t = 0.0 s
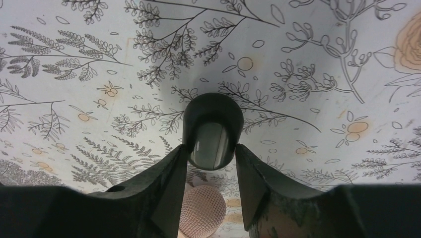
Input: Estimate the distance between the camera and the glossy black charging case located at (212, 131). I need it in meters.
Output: 0.135 m
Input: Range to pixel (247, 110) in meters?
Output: 0.150 m
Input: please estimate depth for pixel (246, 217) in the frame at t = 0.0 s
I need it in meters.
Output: 0.107 m
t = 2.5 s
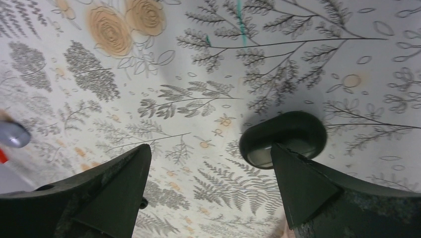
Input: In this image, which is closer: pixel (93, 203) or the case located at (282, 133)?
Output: pixel (93, 203)
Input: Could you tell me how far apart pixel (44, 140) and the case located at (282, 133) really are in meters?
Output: 0.393 m
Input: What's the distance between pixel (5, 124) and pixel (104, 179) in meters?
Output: 0.386 m
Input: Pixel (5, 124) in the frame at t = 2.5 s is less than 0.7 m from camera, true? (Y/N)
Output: Y
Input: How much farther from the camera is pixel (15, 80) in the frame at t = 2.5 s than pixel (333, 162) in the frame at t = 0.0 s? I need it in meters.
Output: 0.089 m
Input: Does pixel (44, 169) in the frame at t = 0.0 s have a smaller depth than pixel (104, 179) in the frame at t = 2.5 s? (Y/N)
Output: N
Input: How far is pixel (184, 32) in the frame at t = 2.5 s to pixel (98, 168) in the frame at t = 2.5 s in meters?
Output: 0.101 m
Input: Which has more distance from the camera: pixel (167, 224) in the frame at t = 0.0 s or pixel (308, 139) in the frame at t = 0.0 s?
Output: pixel (308, 139) in the frame at t = 0.0 s
